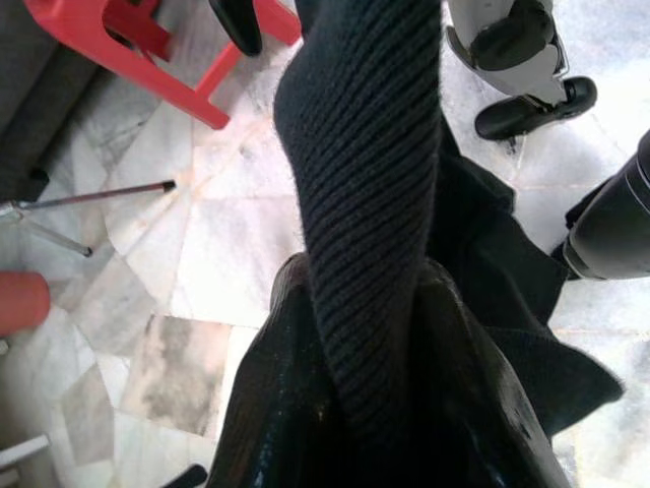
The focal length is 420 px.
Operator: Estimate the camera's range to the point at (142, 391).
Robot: The point at (142, 391) sits about 1183 millimetres away.
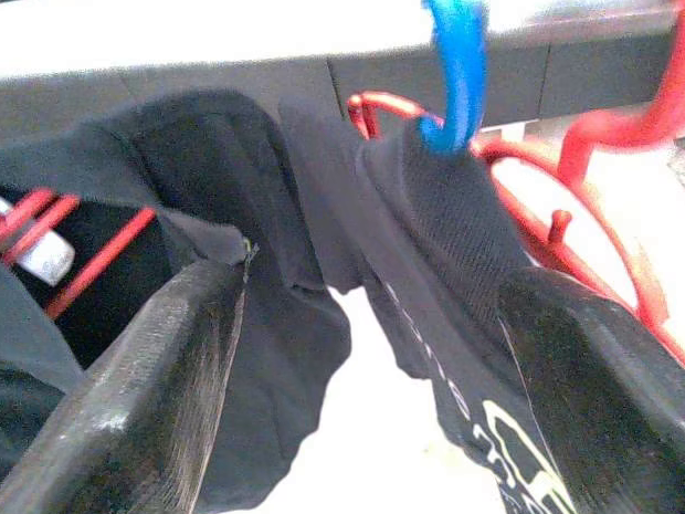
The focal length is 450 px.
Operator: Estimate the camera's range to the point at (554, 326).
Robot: The point at (554, 326) sits about 78 millimetres away.
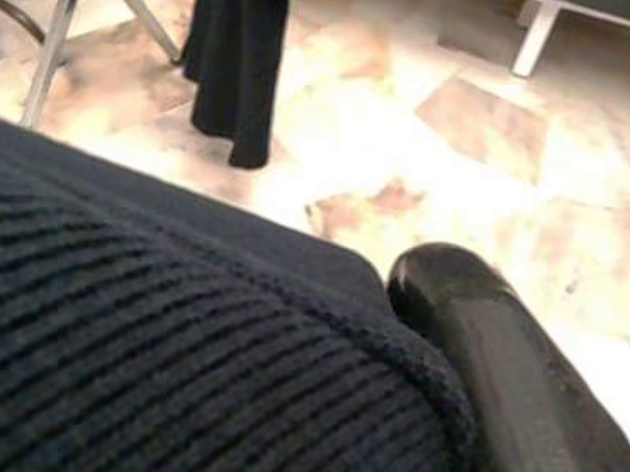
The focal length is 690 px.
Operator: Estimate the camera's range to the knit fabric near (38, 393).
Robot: The knit fabric near (38, 393) sits about 62 millimetres away.
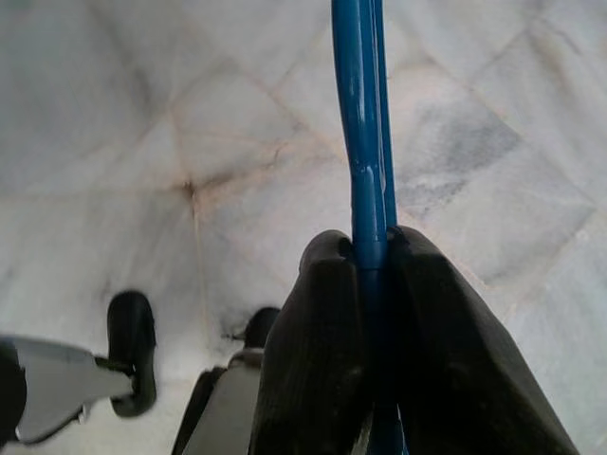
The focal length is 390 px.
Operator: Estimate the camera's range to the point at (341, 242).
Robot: The point at (341, 242) sits about 81 millimetres away.
